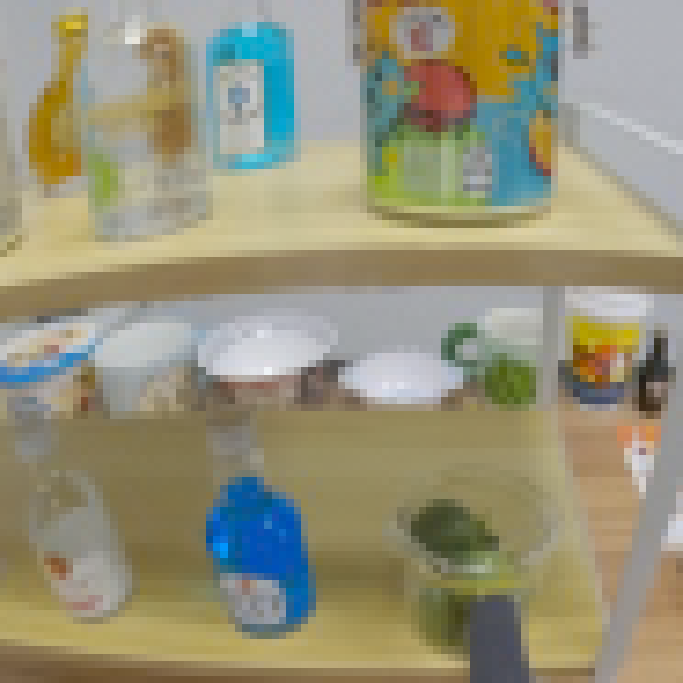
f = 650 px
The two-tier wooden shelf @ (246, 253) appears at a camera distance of 162 millimeters.
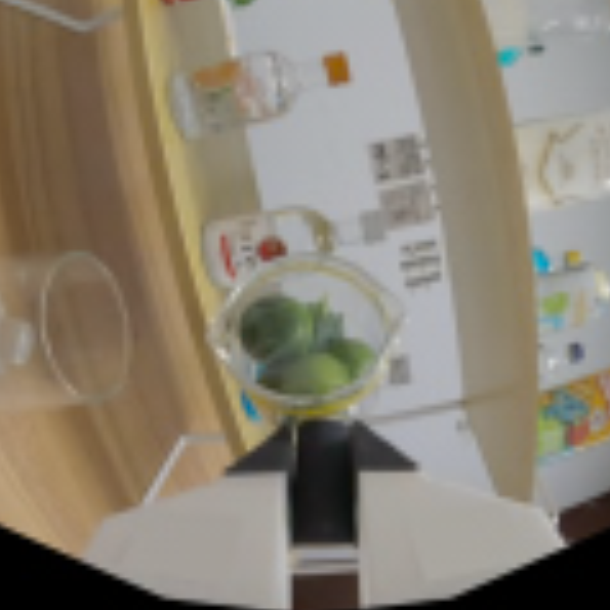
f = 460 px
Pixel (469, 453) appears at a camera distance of 2402 millimeters.
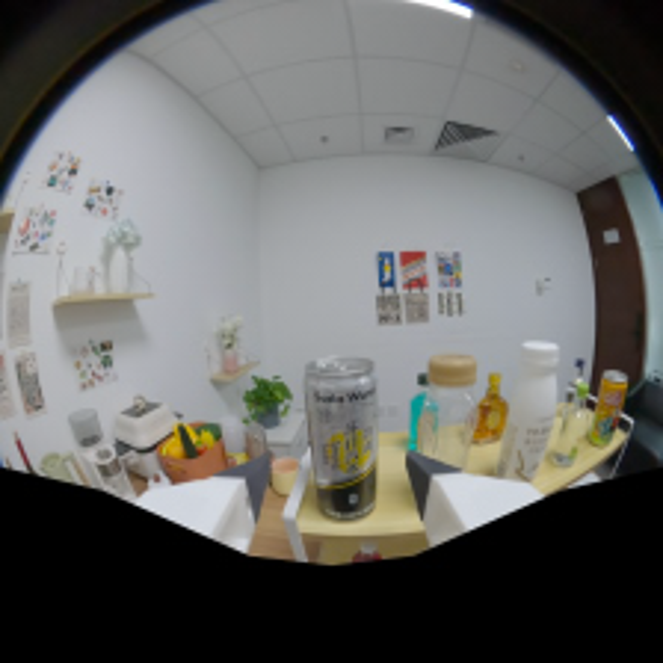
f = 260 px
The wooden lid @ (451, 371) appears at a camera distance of 167 millimeters.
